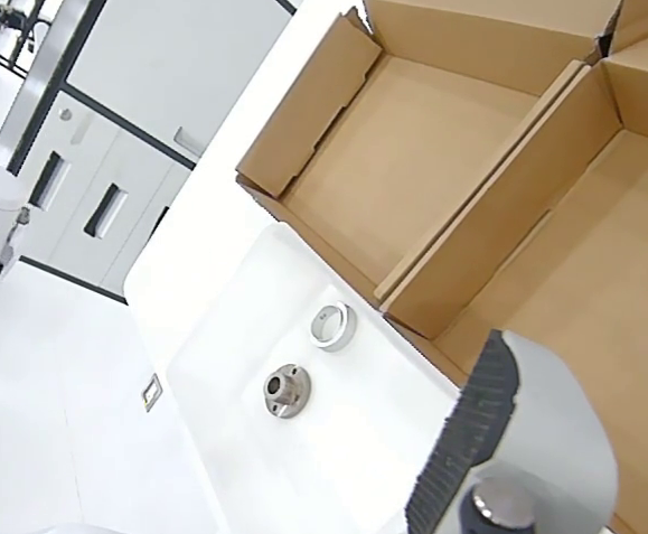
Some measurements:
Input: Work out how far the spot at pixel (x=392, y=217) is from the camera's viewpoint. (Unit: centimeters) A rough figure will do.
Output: ~55 cm.
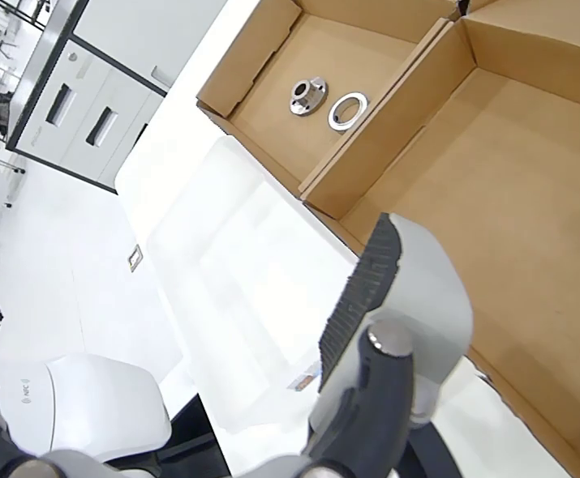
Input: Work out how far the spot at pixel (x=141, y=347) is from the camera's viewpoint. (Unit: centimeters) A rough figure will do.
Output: ~179 cm.
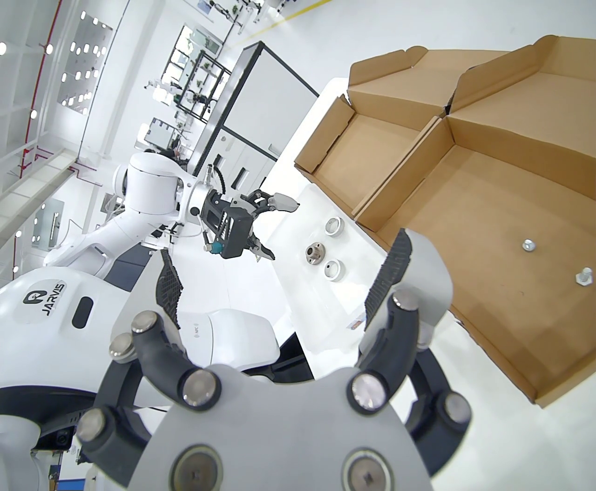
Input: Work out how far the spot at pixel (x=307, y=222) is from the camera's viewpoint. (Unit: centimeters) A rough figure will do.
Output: ~62 cm.
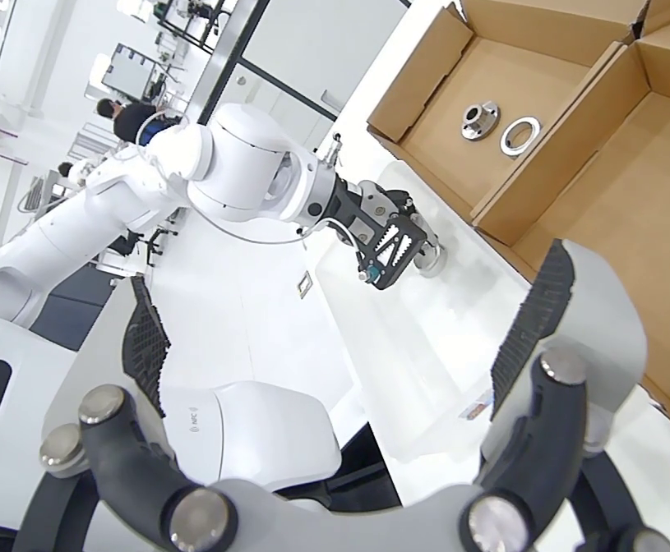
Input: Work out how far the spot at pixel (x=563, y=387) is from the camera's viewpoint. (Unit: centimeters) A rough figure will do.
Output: ~7 cm.
